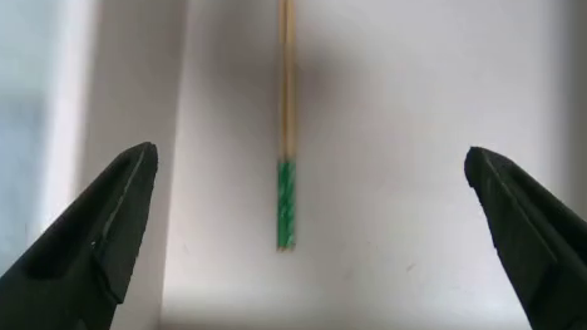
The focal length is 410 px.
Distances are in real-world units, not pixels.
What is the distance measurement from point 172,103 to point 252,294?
0.548ft

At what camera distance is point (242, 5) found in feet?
1.165

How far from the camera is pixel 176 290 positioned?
32.9cm

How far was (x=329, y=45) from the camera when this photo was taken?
35.5 cm

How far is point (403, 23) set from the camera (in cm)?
35.5

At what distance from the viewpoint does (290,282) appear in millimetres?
333

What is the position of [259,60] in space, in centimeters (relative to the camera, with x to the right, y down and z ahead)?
(-3.0, -8.9, 35.0)

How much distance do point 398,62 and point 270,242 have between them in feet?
0.613

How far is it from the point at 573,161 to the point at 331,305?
0.223m

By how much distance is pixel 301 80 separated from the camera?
0.350 meters

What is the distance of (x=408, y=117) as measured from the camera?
1.129 feet

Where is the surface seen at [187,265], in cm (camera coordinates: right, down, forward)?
(-8.7, 8.2, 33.1)

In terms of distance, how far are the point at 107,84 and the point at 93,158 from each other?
43mm

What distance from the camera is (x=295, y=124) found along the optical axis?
344 millimetres

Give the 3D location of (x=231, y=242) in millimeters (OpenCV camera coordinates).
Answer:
(-51, 64, 336)

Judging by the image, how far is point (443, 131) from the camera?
34.1 cm

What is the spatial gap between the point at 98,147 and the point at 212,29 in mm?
171

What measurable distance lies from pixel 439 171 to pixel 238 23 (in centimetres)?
21.1
